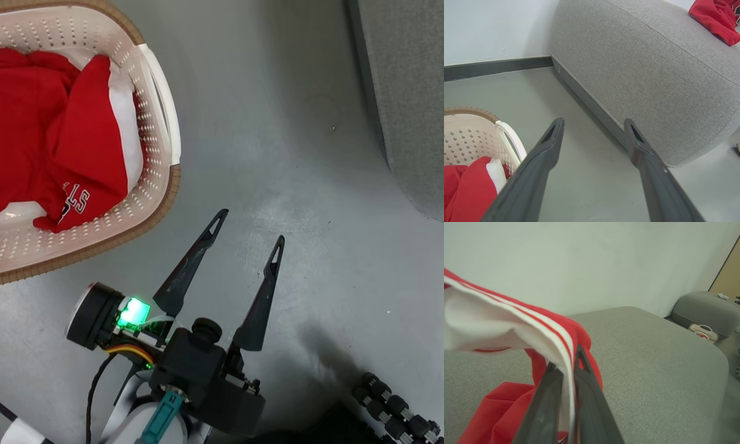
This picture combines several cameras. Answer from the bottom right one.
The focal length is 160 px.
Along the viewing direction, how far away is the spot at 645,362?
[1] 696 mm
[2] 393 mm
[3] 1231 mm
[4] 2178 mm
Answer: 2
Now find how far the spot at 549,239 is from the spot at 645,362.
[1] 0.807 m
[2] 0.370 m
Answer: 2
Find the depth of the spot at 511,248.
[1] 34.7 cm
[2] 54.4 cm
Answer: 1
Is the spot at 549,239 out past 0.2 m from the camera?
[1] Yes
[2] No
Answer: 1
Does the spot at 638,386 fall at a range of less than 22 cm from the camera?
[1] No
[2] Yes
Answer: 1
